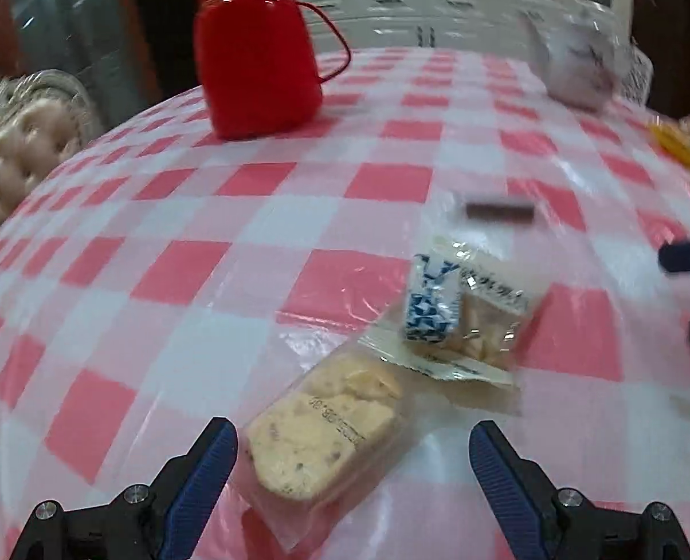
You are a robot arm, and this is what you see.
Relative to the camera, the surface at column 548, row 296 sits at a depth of 16.0 cm.
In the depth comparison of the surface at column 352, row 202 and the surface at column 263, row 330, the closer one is the surface at column 263, row 330.
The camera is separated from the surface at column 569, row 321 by 14.8 cm.
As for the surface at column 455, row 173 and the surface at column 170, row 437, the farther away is the surface at column 455, row 173.
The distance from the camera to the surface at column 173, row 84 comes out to 158.5 cm.
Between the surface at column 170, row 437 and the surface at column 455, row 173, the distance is 25.5 cm.
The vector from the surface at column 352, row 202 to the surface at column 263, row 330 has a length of 11.3 cm.
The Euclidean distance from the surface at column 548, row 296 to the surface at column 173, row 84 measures 210.0 cm.
